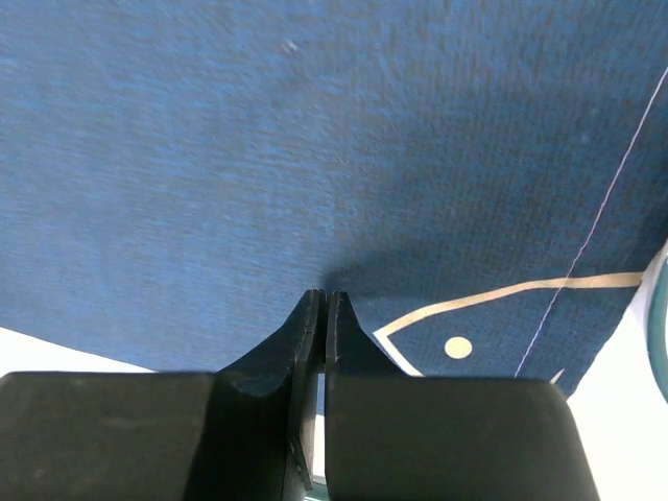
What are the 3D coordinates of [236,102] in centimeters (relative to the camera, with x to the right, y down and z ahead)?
(-3.2, -4.3, 12.2)

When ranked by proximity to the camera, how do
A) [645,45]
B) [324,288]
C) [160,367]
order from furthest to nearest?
[160,367]
[324,288]
[645,45]

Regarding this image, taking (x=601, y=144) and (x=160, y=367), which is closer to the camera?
(x=601, y=144)

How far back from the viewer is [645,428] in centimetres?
15.5

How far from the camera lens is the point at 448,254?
0.436 feet

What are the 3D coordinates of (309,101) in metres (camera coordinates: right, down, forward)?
(-0.010, -0.042, 0.117)

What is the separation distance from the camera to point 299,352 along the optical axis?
0.293ft

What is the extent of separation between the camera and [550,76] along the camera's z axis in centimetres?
9.7

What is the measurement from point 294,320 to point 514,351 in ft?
0.282

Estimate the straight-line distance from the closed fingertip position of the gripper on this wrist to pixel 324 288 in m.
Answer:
0.007

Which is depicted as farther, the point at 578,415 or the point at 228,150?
the point at 578,415

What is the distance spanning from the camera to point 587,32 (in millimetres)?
91

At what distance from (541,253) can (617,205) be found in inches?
0.94

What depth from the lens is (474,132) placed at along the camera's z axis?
0.109 metres

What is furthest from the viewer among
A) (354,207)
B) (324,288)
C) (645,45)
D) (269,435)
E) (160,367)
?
(160,367)

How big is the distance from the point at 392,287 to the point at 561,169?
2.58 inches

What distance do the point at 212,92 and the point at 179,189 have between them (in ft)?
0.132

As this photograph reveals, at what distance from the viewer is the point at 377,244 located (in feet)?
0.452

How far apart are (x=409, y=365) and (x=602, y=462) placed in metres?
0.095

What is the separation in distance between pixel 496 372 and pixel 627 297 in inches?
2.10

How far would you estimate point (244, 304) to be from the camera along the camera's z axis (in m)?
0.172

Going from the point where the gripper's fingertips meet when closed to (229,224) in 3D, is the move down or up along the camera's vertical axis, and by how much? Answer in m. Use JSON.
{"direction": "up", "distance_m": 0.027}

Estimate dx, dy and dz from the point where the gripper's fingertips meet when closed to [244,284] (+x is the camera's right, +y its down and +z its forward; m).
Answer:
(-0.034, -0.004, 0.016)

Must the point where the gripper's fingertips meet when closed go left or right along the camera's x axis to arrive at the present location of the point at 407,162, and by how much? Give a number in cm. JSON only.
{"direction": "right", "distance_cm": 2.4}

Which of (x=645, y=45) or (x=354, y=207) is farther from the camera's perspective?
(x=354, y=207)

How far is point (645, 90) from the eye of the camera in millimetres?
94

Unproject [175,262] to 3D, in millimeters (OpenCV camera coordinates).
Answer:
(-69, 6, 168)
